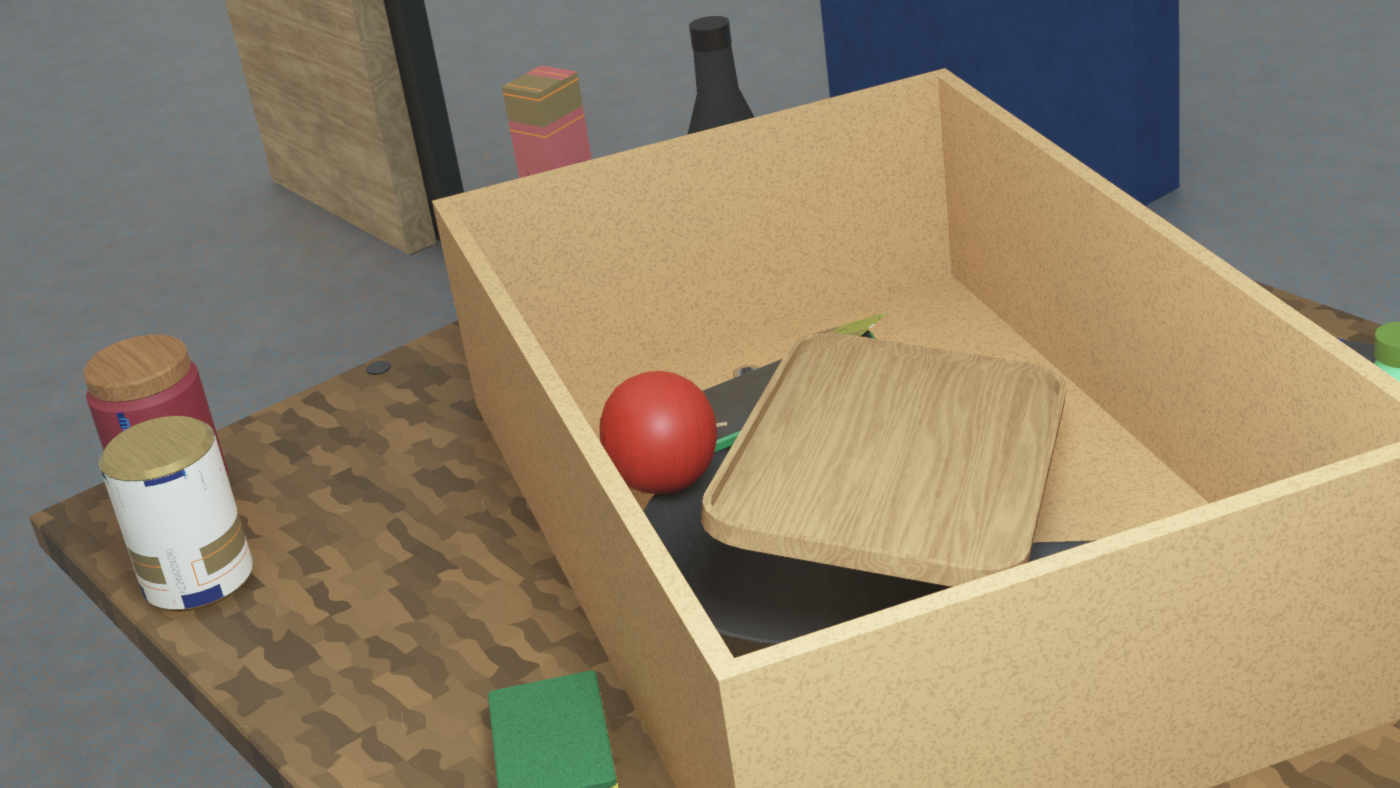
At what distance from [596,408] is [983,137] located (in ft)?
1.126

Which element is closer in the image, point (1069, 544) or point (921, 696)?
point (921, 696)

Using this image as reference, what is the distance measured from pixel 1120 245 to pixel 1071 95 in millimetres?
2174

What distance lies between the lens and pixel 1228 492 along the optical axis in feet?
3.900

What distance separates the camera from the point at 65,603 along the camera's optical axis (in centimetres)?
271.0

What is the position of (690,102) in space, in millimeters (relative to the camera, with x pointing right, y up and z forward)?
(-20, 607, 4021)

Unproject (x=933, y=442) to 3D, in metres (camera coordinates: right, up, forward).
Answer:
(0.139, -0.029, 1.152)

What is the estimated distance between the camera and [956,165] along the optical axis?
1.455 meters

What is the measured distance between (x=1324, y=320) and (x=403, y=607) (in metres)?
0.689

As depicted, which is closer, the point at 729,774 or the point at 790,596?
the point at 729,774

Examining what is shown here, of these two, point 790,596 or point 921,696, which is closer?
point 921,696

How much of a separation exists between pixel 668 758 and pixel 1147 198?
2.468m

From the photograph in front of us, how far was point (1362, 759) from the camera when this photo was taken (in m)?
1.009

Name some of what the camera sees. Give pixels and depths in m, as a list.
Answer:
- tray (891, 460): 1.128 m

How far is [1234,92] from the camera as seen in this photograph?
3707 millimetres

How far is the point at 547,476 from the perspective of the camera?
1198 millimetres

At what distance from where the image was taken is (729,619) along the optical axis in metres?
1.171

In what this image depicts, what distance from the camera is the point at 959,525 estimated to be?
3.478 ft
